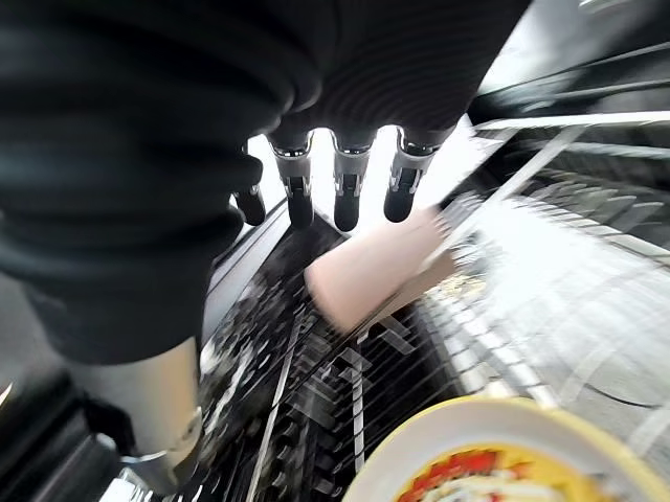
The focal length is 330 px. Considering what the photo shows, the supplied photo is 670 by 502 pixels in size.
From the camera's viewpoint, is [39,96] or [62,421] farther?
[62,421]

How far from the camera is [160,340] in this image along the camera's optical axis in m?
0.066

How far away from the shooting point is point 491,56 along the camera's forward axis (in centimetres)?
6.5

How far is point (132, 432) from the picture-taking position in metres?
0.078

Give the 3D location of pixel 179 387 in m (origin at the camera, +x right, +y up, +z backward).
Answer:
(-0.032, -0.027, -0.075)

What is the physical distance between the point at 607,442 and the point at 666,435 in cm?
7.9

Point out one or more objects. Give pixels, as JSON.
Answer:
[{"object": "plate", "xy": [501, 461]}]

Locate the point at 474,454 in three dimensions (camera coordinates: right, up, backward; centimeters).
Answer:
(9.6, -11.5, -20.7)

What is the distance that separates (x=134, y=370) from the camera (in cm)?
6.7

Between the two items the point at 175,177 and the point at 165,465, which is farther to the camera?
the point at 165,465

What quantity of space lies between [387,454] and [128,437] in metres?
0.190

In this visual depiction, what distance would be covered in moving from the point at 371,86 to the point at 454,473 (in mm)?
229

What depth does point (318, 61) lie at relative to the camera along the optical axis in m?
0.057

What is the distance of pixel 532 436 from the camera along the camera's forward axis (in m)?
0.188

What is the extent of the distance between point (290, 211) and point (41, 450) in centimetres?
13.3

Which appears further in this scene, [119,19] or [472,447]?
[472,447]

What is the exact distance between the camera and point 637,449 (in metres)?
0.202

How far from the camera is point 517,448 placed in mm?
193
